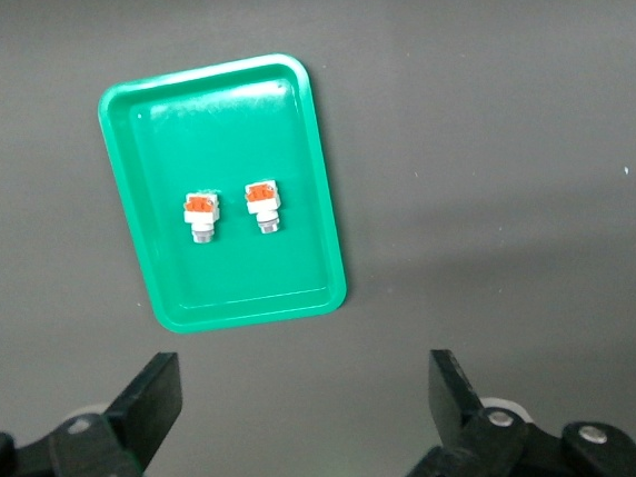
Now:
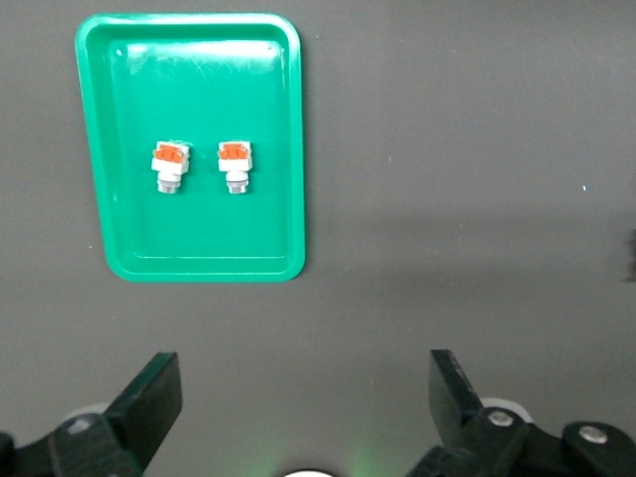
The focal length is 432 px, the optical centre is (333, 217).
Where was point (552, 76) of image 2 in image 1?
[570, 62]
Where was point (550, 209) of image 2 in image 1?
[593, 198]
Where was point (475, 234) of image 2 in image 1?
[517, 235]
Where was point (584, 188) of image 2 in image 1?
[625, 169]
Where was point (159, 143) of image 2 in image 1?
[188, 196]
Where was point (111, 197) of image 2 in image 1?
[151, 254]
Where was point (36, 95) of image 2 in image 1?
[70, 169]
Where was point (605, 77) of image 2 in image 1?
[628, 52]
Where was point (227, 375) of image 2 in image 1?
[287, 413]
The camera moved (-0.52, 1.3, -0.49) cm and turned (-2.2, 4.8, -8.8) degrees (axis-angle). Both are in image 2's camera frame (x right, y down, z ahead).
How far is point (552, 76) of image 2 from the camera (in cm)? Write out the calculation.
Match in image 1: (570, 62)
Lens distortion: small
Without the rotation = (570, 62) rotated by (2.2, -4.8, 8.8) degrees = (549, 85)
Disparity in y = 85 − 76 = 9 px, too small to triangulate
Depth by eye ≈ 53.5 cm
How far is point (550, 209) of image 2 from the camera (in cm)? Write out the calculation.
Match in image 1: (593, 198)
Lens distortion: small
Without the rotation = (593, 198) rotated by (2.2, -4.8, 8.8) degrees = (547, 218)
Disparity in y = 218 − 209 = 9 px, too small to triangulate
Depth by eye ≈ 57.9 cm
